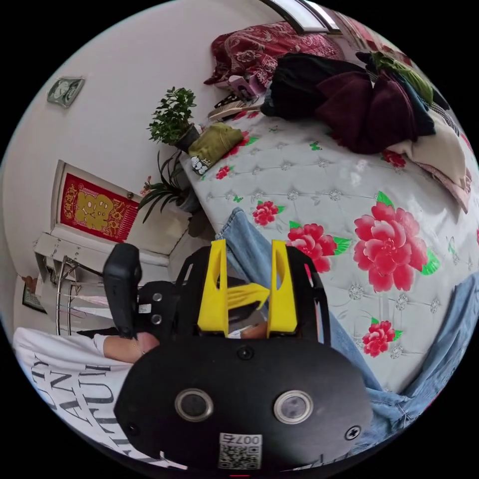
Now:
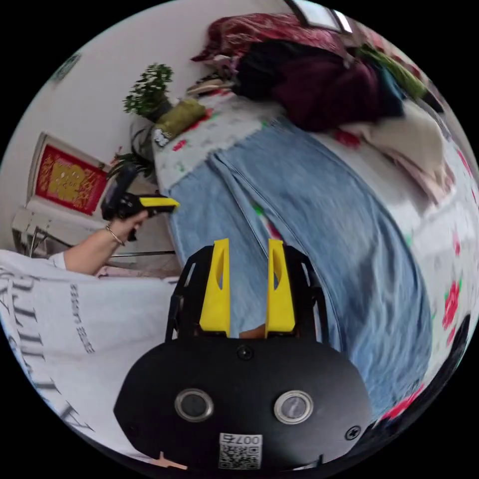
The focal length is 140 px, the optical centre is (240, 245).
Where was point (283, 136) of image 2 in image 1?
[339, 160]
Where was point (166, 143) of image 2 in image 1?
[206, 171]
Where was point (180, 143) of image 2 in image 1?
[223, 170]
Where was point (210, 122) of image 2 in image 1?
[251, 147]
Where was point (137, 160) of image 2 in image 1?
[168, 190]
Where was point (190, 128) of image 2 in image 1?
[229, 154]
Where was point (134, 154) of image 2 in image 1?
[165, 183]
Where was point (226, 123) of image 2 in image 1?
[272, 148]
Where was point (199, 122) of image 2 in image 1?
[238, 148]
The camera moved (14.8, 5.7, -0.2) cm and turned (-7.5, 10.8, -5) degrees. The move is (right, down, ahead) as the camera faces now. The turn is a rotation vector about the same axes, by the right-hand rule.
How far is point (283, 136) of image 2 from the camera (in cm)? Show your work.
Match in image 1: (339, 160)
Lens distortion: too large to triangulate
Depth ≈ 37.2 cm
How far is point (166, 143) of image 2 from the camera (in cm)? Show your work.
Match in image 1: (206, 171)
Lens distortion: too large to triangulate
Depth ≈ 63.4 cm
